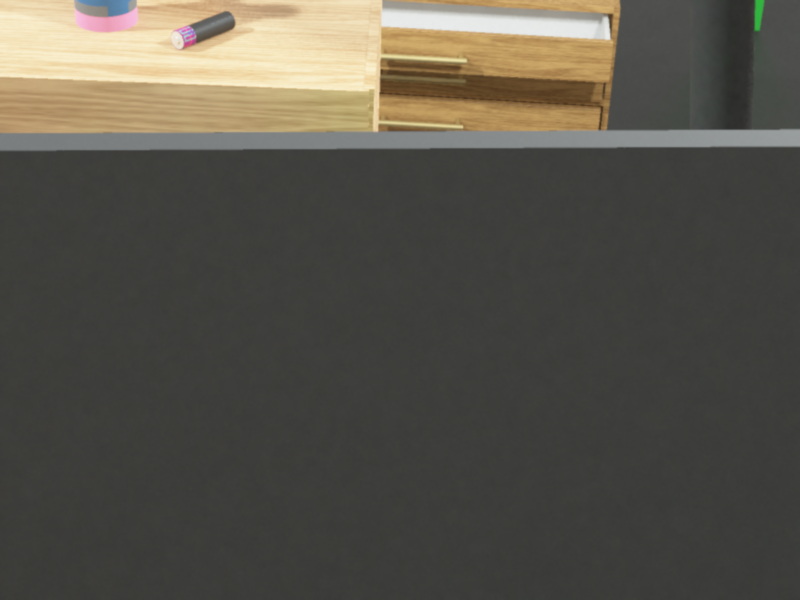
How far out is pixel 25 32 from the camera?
1548 mm

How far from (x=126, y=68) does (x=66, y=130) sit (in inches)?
3.04

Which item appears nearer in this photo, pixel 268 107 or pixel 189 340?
pixel 189 340

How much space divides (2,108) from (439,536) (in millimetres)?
656

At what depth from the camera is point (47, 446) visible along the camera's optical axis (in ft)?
3.246

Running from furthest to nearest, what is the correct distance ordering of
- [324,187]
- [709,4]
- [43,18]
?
[43,18] → [709,4] → [324,187]

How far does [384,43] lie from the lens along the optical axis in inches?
111.99

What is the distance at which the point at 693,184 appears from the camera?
0.927 metres

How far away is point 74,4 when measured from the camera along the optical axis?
156.1 cm

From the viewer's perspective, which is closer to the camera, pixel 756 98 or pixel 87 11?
pixel 87 11

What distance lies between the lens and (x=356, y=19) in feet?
5.248

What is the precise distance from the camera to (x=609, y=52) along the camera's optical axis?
9.275 ft

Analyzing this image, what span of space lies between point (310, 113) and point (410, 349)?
1.808 ft

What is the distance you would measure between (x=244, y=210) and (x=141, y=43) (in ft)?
2.189

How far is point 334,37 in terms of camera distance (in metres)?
1.562

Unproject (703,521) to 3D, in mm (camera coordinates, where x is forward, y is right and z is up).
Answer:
(1061, 192, -140)

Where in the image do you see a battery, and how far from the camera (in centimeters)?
[202, 30], 153.1 centimeters

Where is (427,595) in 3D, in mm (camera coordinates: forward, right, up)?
(1077, 18, -190)
